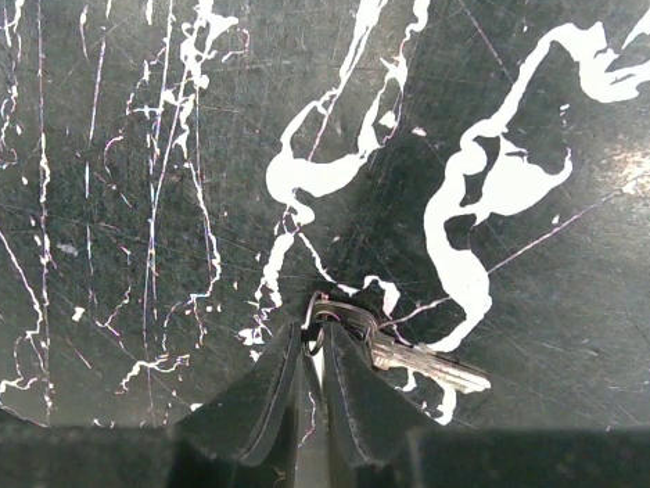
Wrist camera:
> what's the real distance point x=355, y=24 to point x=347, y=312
0.075 m
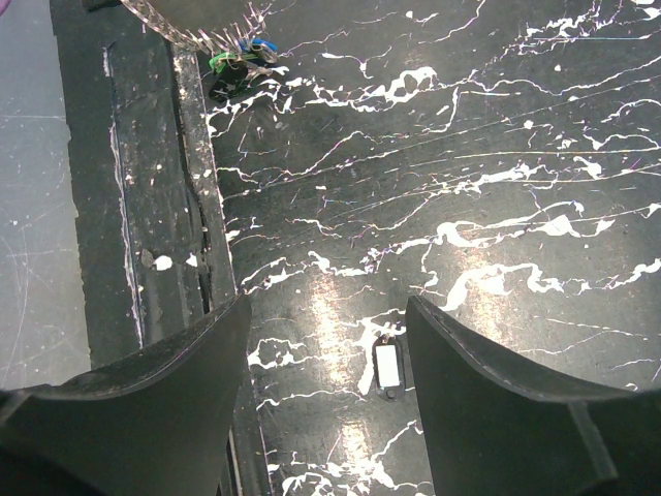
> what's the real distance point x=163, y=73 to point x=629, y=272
0.431 m
